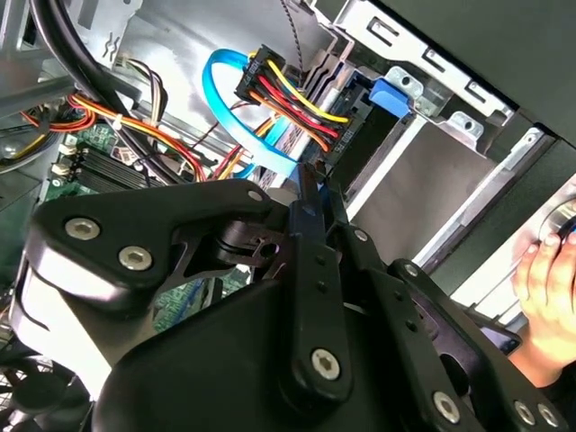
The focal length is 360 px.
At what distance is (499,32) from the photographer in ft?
0.409

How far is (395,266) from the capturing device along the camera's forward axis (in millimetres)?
120

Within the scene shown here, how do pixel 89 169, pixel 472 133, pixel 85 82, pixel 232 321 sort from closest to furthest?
pixel 232 321 → pixel 472 133 → pixel 85 82 → pixel 89 169

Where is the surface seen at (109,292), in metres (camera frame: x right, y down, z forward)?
(-0.033, 0.015, 0.065)

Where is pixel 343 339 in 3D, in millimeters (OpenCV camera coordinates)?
(11, 25, 71)

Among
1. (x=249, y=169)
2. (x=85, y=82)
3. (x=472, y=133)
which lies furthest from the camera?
(x=249, y=169)

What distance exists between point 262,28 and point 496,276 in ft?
1.164

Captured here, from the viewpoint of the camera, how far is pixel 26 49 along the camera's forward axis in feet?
0.641

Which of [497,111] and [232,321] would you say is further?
[497,111]

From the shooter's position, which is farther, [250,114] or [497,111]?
[250,114]

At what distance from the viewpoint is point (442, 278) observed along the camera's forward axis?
175 mm

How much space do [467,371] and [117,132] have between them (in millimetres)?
223

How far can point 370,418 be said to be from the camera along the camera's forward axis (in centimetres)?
6.6

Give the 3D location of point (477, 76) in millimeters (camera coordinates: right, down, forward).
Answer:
(73, -52, 135)

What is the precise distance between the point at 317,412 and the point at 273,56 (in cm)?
13.6

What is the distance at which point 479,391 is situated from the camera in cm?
8.7

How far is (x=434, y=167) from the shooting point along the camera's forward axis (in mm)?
236

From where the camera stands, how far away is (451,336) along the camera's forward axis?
3.98 inches

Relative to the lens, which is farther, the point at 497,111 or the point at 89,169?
the point at 89,169

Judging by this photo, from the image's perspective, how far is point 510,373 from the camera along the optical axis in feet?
0.291

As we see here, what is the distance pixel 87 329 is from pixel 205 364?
2.3 centimetres

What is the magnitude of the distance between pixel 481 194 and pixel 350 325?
0.110m

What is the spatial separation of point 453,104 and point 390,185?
139 mm
